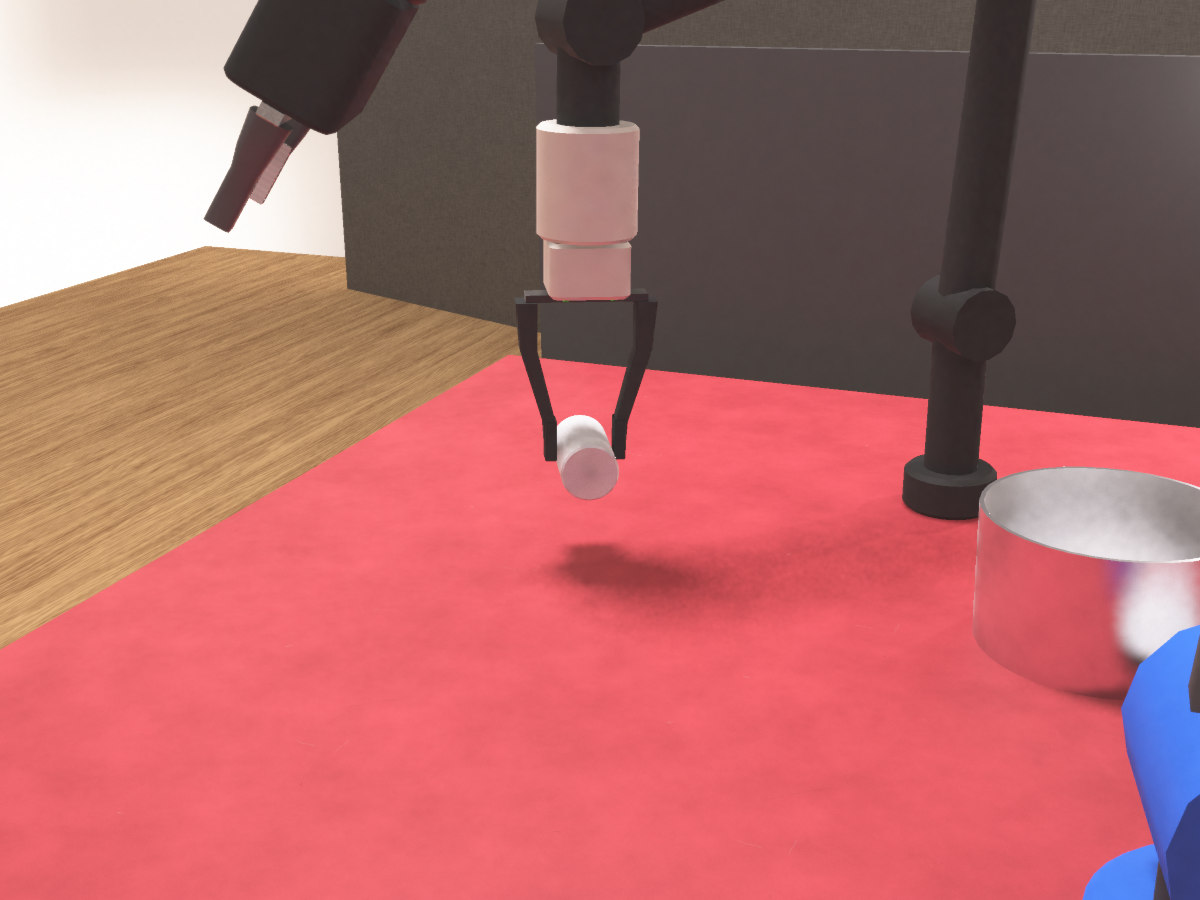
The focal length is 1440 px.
Operator: Please report the distance between the lens and the point at (x=1157, y=508).
Robot: Around 101.0 centimeters.
Operator: Is the point at (x=1199, y=564) or the cylinder seen at (x=585, y=458) the nearer one?
Robot: The point at (x=1199, y=564) is in front.
Operator: Who is nearer to the camera, the point at (x=981, y=557) or the point at (x=937, y=492)?
Robot: The point at (x=981, y=557).
